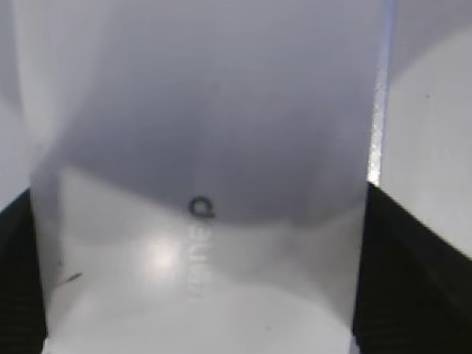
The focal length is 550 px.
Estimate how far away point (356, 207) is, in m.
0.10
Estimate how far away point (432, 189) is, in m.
0.15
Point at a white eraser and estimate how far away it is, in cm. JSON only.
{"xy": [196, 108], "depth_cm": 9.2}
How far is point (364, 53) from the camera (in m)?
0.09
